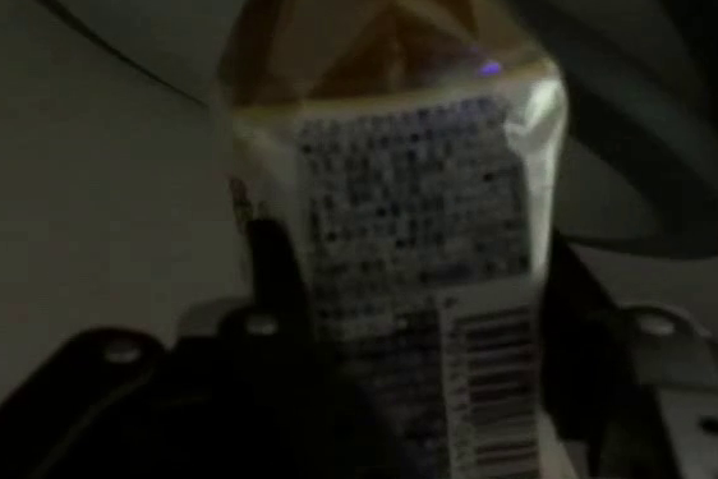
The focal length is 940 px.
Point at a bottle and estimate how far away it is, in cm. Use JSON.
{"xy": [394, 98], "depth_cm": 13.5}
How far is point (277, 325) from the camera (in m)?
0.127
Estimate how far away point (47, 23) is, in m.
0.405
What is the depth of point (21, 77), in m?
0.404
